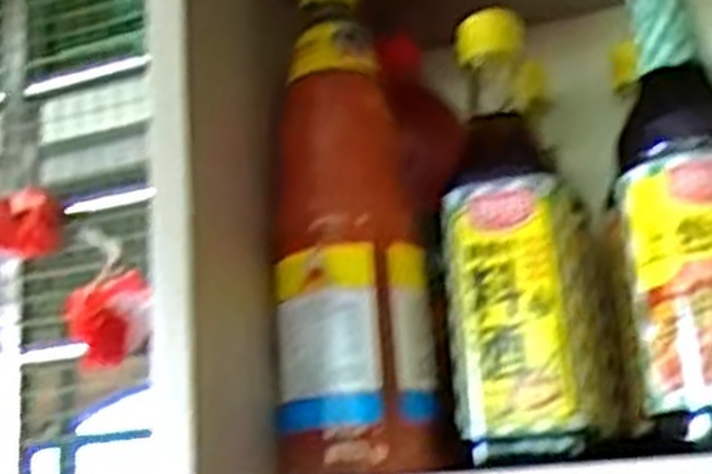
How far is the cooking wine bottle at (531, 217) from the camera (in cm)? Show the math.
Edges: (500, 6), (540, 459)
Actual size ≈ 23.1 cm
Size in pixels = √((540 − 500)² + (459 − 6)²) = 455 px
Focal length ≈ 1020 px
Depth = focal length × actual size ÷ size in pixels = 1020 × 23.1 ÷ 455 = 51.8 cm
